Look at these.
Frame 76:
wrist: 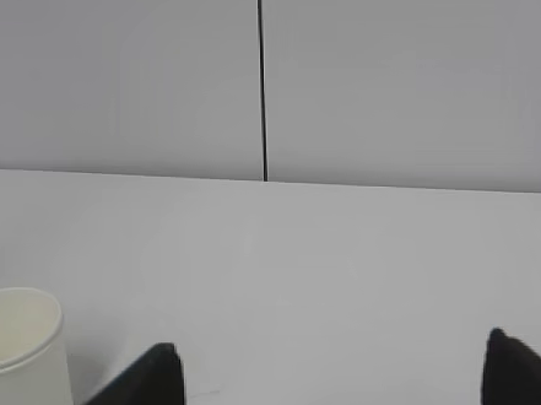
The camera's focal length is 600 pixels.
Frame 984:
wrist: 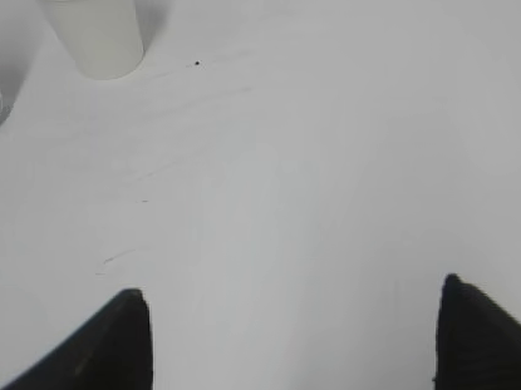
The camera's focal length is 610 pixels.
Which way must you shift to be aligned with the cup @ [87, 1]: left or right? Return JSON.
{"value": "left"}
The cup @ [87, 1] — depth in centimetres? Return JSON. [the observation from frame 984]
{"value_cm": 40.3}
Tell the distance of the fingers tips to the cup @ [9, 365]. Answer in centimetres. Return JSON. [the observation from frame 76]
{"value_cm": 29.5}
